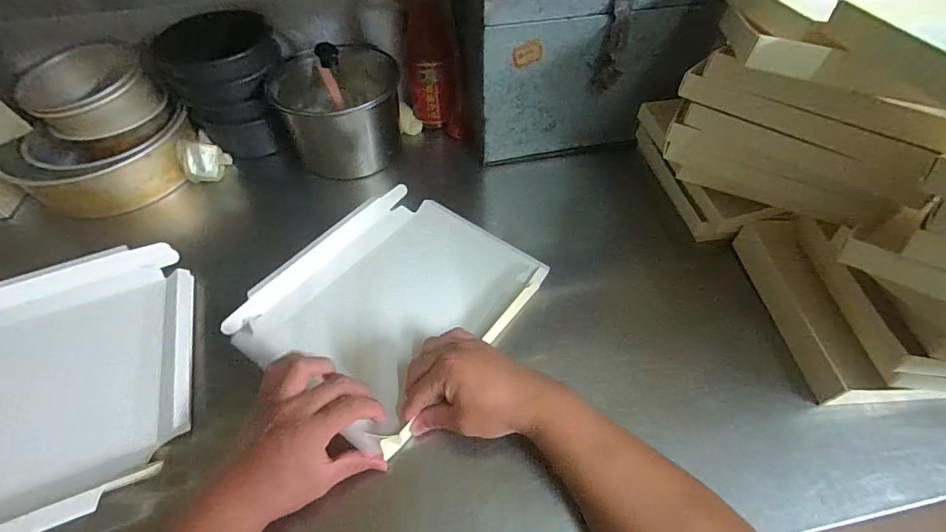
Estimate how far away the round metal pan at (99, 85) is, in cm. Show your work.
Edge pixels: (13, 97), (166, 97)
True span ≈ 22.8 cm
Apparent span = 166 - 13 = 153 px
Focal length ≈ 430 px
Distance = focal length * true span / apparent span = 430 * 22.8 / 153 = 64.1 cm
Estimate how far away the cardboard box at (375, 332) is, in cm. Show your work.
Edge pixels: (517, 248), (348, 442)
True span ≈ 32.2 cm
Apparent span = sqrt((517 - 348)^2 + (442 - 248)^2) = 257 px
Distance = focal length * true span / apparent span = 430 * 32.2 / 257 = 53.9 cm
